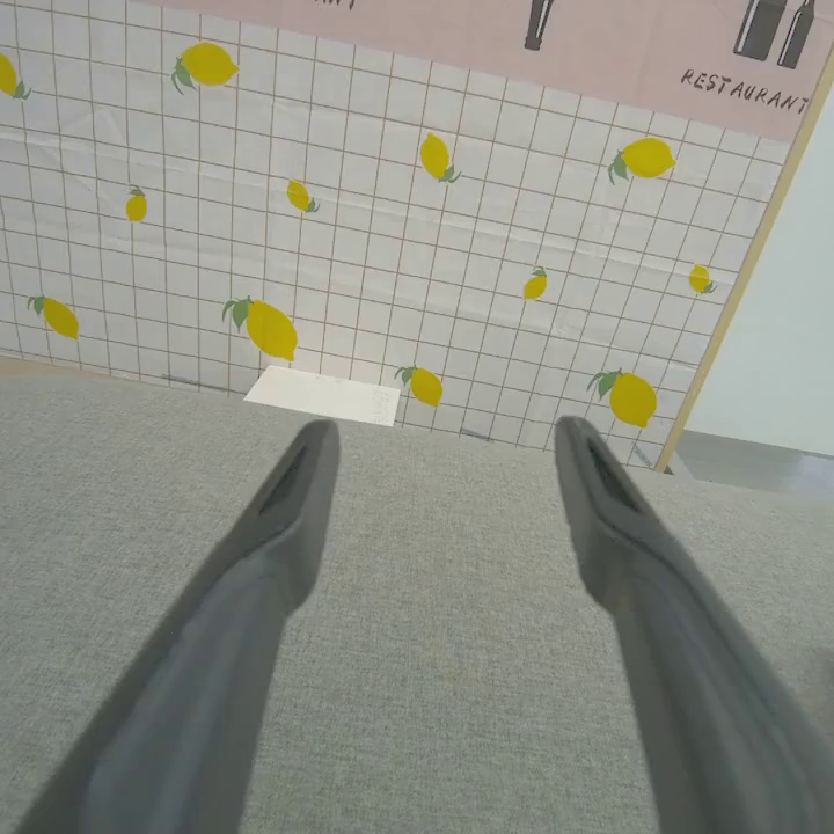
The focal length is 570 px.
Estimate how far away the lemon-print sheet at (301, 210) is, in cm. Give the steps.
Physical size ≈ 47.4 cm
Edge pixels: (271, 363), (336, 41)
Size in pixels = sqrt((336 - 271)^2 + (363 - 41)^2) = 328 px
Depth = focal length * physical size / size in pixels = 570 * 47.4 / 328 = 82.4 cm
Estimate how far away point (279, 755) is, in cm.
19.4
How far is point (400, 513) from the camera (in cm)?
32.4
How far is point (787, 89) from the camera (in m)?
0.729
